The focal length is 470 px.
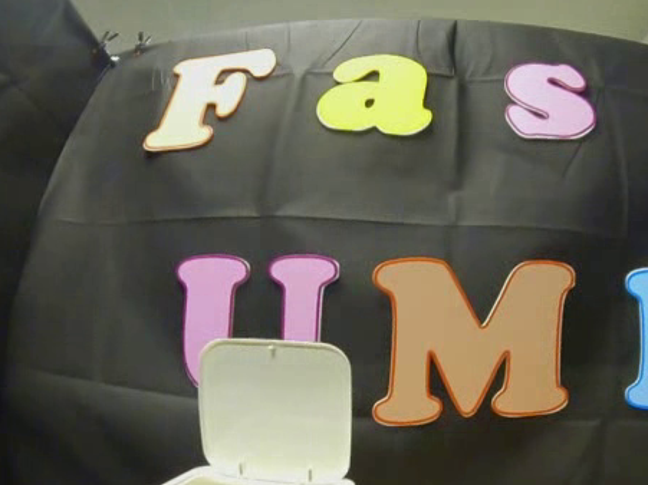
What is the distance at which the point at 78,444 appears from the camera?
742 millimetres

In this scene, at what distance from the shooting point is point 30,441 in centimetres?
74.6

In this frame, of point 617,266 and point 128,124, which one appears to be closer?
point 617,266

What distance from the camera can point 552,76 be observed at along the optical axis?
0.789m

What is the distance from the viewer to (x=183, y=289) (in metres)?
0.798

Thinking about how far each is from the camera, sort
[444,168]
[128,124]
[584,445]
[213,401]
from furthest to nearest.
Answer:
1. [128,124]
2. [444,168]
3. [584,445]
4. [213,401]

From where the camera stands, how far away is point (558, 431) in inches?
23.71

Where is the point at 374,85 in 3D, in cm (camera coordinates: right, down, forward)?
(8.9, -36.5, 87.0)

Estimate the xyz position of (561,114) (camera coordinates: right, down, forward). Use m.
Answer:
(0.435, -0.299, 0.756)

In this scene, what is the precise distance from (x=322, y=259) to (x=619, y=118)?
65.2 centimetres

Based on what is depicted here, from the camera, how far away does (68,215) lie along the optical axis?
888mm

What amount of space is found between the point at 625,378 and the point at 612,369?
31mm

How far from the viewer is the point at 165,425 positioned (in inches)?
28.95

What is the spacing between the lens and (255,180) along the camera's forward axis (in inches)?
32.85

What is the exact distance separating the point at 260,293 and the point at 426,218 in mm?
311

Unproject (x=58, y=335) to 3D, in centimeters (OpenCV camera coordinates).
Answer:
(-55.9, 18.7, 80.8)

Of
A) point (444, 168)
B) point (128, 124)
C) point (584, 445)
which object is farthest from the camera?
point (128, 124)

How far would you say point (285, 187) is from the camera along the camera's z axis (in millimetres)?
815

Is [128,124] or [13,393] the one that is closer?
[13,393]

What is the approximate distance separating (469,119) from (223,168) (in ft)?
1.556

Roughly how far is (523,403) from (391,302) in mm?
287

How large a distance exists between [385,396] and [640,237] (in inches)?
21.26
